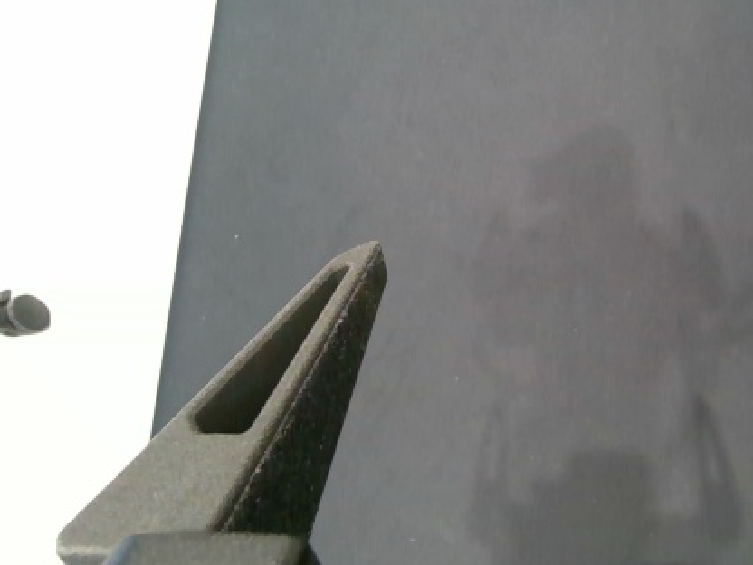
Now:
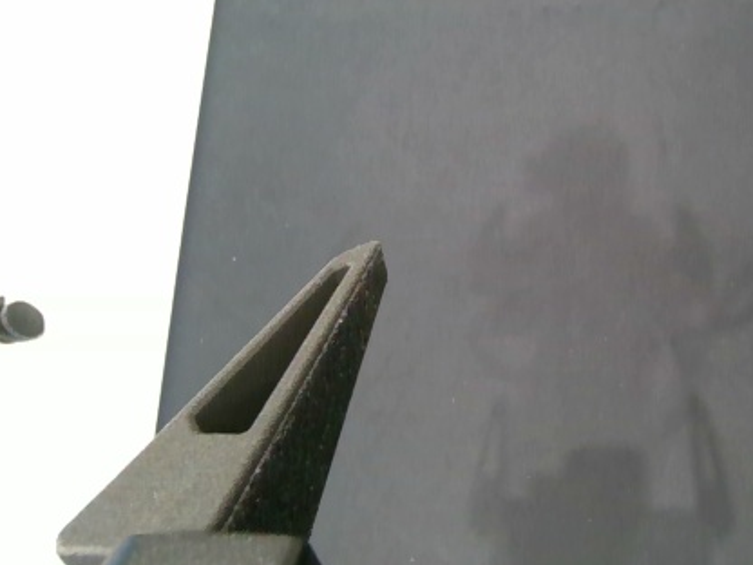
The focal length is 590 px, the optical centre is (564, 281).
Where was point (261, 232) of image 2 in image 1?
[264, 210]
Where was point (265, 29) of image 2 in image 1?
[270, 8]
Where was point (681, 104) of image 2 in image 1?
[689, 82]
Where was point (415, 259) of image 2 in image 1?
[419, 237]
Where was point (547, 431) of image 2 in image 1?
[551, 411]
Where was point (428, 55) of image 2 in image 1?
[433, 33]
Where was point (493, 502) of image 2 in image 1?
[496, 483]
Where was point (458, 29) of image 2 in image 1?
[464, 8]
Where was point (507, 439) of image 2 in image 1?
[511, 418]
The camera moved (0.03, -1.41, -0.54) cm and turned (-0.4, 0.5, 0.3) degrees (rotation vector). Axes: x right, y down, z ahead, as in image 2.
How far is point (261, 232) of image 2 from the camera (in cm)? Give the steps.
Same point in image 1: (264, 210)
Lens distortion: small
Corrected for the turn = (264, 210) rotated by (0.4, -0.5, -0.3) degrees = (257, 207)
Disparity in y = 207 - 232 = -25 px
Pixels from centre = 207 - 281 = -74 px
Depth = (focal length * move down - pixels from centre * move ahead) / disparity = (590 * (-1.41) - (-74) * (-0.54)) / (-25) = (-831.9 - 39.96) / (-25) = -871.86 / (-25) = 34.9 cm
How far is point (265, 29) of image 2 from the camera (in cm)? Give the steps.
Same point in image 1: (270, 8)
Lens distortion: small
Corrected for the turn = (270, 8) rotated by (0.4, -0.5, -0.3) degrees = (261, 3)
Disparity in y = 3 - 29 = -26 px
Pixels from centre = 3 - 281 = -278 px
Depth = (focal length * move down - pixels from centre * move ahead) / disparity = (590 * (-1.41) - (-278) * (-0.54)) / (-26) = (-831.9 - 150.12) / (-26) = -982.02 / (-26) = 37.8 cm
